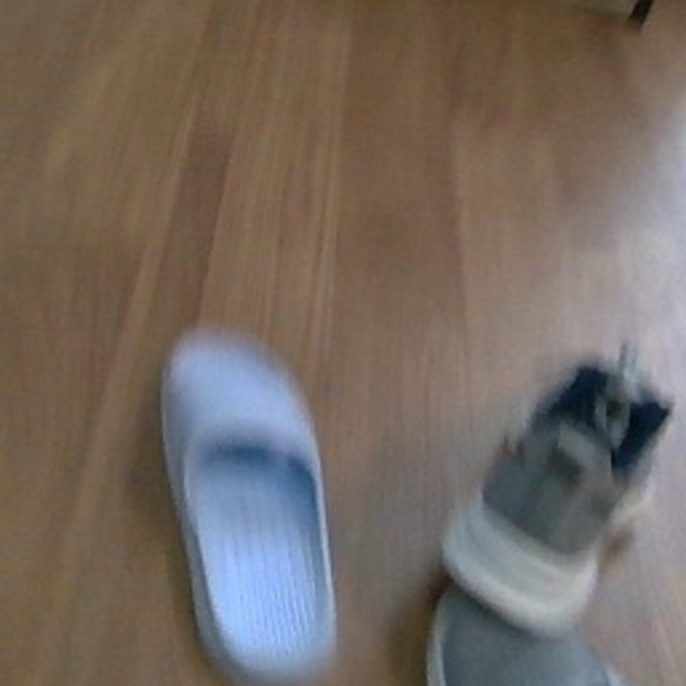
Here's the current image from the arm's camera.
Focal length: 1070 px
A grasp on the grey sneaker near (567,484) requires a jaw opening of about 8.0 cm.
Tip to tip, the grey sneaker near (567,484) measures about 15.4 cm.
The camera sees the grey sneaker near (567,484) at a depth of 58.7 cm.
